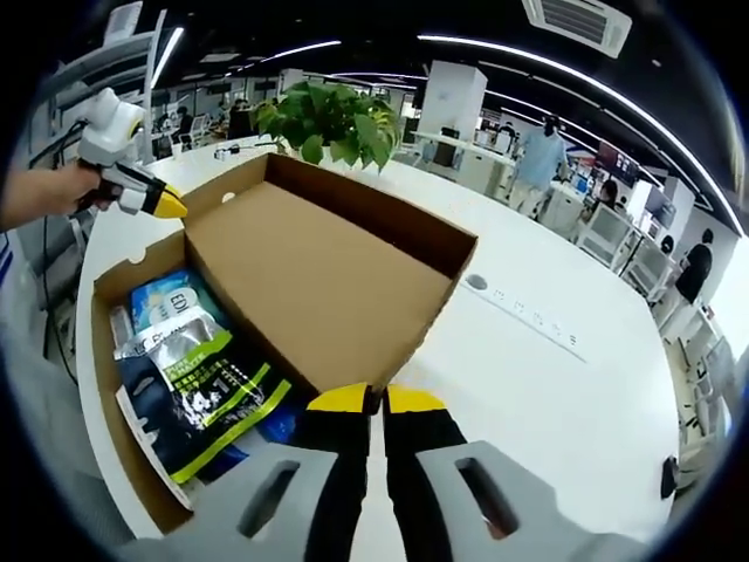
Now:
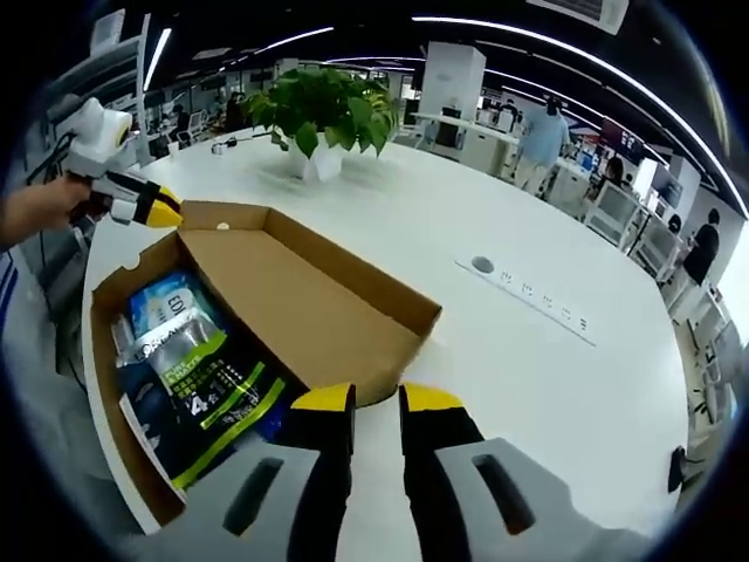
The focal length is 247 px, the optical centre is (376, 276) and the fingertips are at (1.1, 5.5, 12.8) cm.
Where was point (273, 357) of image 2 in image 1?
[279, 357]
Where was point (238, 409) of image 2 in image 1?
[242, 408]
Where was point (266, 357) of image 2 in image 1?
[271, 357]
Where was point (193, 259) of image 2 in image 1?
[199, 256]
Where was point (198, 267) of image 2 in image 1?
[203, 264]
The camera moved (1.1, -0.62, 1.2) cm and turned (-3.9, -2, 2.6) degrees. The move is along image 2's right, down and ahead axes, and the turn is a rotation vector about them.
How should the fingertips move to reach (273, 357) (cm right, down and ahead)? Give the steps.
Same point in image 1: (279, 357)
Lens distortion: too large to triangulate
Estimated depth ~ 15.1 cm
Right of the camera ~ -7.0 cm
Down from the camera ~ 5.5 cm
Offset = (right, down, depth) - fingertips = (-7.0, 5.5, 15.1) - (1.1, 5.5, 12.8) = (-8.1, 0.0, 2.3) cm
Would closing now pinch that exact spot? no
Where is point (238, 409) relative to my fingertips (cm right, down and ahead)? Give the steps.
Same point in image 1: (242, 408)
Lens distortion: too large to triangulate
Estimated depth ~ 13.0 cm
Right of the camera ~ -9.3 cm
Down from the camera ~ 9.0 cm
Offset = (right, down, depth) - fingertips = (-9.3, 9.0, 13.0) - (1.1, 5.5, 12.8) = (-10.4, 3.5, 0.2) cm
Would closing now pinch that exact spot? no
